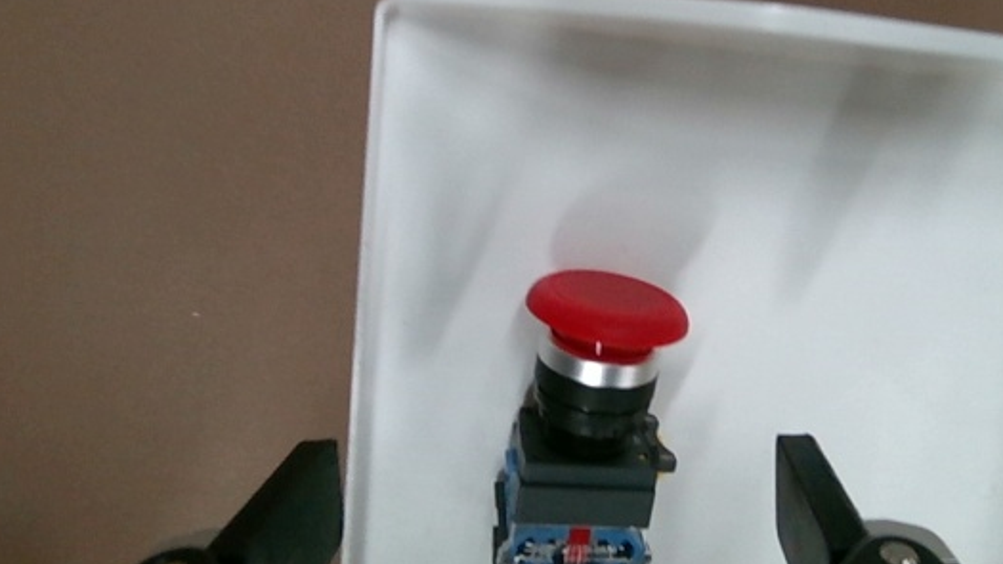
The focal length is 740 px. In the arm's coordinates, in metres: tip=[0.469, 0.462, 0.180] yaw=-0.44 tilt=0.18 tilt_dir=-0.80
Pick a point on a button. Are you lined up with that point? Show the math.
Button: pixel (593, 429)
Going straight down, the gripper lands at: (557, 448)
Gap right in the picture ≈ 0.009 m
Gap up in the picture ≈ 0.003 m
Picture right, in the arm's axes = (cos(yaw), sin(yaw)) = (cos(-0.44), sin(-0.44)) = (0.905, -0.426)
Picture up, in the arm's axes = (-sin(yaw), cos(yaw)) = (0.426, 0.905)
Move = gap right × picture right + gap up × picture up = 0.009 × (0.905, -0.426) + 0.003 × (0.426, 0.905) = (0.009, -0.001) m
Target = tip + move = (0.469, 0.462) + (0.009, -0.001) = (0.478, 0.461) m
Distance to move = √(0.009² + (-0.001)²) = 0.009 m
Lined up (within 0.02 m)? 0.009 < 0.02, so yes
